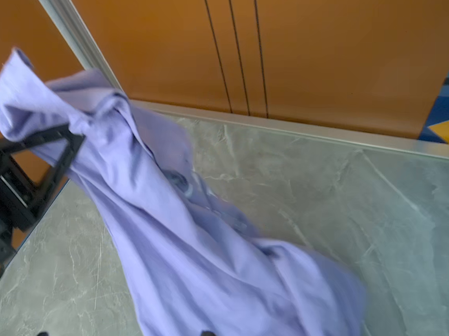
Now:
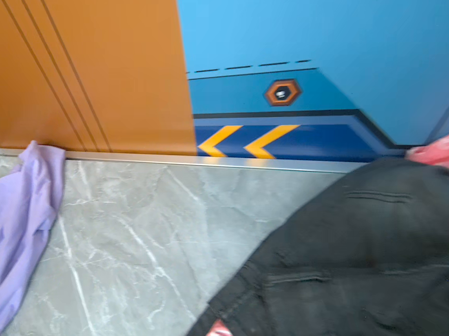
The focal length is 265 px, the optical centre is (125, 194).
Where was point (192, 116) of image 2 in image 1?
[446, 81]
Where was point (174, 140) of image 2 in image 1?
[385, 112]
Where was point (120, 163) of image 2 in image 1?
[284, 135]
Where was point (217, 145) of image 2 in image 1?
out of view
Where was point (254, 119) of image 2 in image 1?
out of view
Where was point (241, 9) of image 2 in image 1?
out of view
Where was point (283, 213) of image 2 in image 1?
out of view
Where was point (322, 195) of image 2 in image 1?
out of view
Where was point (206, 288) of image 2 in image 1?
out of view
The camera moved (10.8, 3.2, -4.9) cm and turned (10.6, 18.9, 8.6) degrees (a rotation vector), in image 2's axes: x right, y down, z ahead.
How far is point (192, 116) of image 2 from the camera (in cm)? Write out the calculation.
Same point in image 1: (446, 81)
Lens distortion: small, but non-square pixels can throw off triangulation
Depth ≈ 47.2 cm
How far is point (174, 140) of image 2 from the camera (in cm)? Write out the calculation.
Same point in image 1: (385, 112)
Lens distortion: small, but non-square pixels can throw off triangulation
Depth ≈ 53.2 cm
